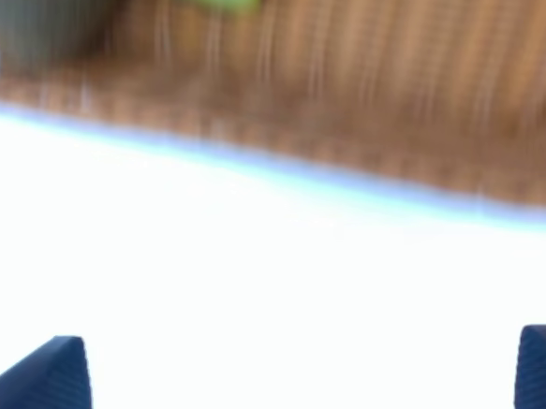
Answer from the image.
From this vantage point, how far off is the point at 522,77?
approximately 25.7 cm

Camera-to-tan basket at 359,109 range?
approximately 25.5 cm

Quick check: how far is the tan basket at 359,109 from the point at 353,207?
approximately 5.4 cm

Need the closer of the point at 109,366 and the point at 52,344 to the camera.
the point at 52,344

